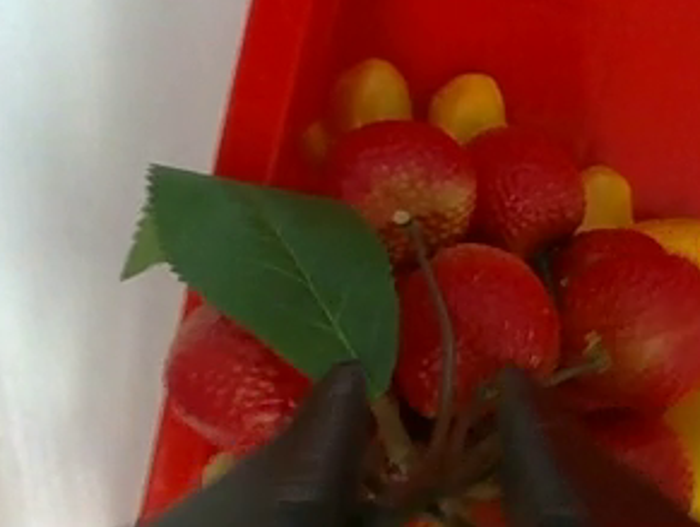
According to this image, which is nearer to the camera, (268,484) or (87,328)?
(268,484)

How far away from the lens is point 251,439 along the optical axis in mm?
176

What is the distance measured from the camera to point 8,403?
286 millimetres

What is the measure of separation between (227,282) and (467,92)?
119 mm

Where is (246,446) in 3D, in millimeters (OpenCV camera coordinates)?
(-19, 34, 177)

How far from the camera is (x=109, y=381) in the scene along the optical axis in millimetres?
288

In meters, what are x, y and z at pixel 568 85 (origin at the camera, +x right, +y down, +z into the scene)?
(0.068, -0.055, 0.287)

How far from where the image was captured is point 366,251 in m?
0.18

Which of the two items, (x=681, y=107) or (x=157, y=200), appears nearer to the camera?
(x=157, y=200)

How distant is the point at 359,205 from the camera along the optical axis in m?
0.21

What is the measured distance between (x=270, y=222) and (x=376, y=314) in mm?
31

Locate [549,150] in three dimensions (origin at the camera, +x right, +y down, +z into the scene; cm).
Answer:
(5.1, -2.9, 23.6)

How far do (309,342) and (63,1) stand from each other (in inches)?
6.32

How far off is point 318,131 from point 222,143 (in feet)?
0.18

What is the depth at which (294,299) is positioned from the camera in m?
0.17

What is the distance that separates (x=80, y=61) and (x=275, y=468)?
207 mm

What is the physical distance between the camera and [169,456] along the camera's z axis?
21.5 centimetres

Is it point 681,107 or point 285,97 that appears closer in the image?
point 285,97

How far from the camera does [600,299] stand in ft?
0.65

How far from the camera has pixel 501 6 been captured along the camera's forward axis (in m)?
0.28

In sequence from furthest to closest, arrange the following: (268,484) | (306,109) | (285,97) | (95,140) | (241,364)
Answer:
(95,140), (306,109), (285,97), (241,364), (268,484)

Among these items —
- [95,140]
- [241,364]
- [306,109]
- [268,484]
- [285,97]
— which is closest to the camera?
[268,484]

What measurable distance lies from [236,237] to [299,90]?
0.163 ft
